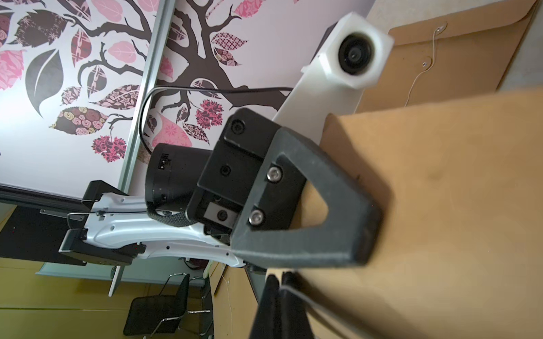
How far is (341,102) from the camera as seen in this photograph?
0.449 ft

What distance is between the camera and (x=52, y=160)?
64.5cm

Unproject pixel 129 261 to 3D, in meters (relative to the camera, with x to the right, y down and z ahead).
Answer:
(-0.215, 0.129, 0.362)

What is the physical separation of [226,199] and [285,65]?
605mm

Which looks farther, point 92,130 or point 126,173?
point 126,173

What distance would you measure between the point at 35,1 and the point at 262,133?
0.675 metres

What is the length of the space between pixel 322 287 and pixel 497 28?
433 millimetres

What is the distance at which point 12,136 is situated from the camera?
1.945 ft

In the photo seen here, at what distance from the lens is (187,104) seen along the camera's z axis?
25.50 inches

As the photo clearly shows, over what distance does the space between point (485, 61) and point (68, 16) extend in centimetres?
78.7

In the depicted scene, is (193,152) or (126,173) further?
(126,173)

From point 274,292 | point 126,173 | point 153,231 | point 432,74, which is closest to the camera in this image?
point 274,292

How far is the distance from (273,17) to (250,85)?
17.6 cm

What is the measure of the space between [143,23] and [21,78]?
30.3 centimetres

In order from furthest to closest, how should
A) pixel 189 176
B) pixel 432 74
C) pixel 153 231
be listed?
1. pixel 432 74
2. pixel 153 231
3. pixel 189 176

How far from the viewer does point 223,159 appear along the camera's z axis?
125mm

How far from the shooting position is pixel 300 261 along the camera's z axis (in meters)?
0.075

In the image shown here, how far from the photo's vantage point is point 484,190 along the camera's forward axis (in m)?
0.036

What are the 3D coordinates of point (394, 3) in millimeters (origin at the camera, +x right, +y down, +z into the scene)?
(279, -351, 488)

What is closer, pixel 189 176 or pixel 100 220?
pixel 189 176

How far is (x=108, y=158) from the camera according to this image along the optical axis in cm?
67.9

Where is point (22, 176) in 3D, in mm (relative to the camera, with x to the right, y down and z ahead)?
(-680, 16, 648)

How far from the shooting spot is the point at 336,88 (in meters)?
0.135
